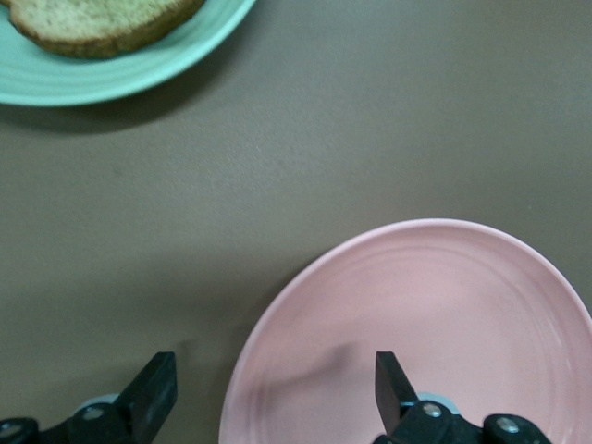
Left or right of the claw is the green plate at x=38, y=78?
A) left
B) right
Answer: A) left
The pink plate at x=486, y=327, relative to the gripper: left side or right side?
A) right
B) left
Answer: A) right
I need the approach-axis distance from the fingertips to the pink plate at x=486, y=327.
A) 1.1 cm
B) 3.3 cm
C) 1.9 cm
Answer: B) 3.3 cm
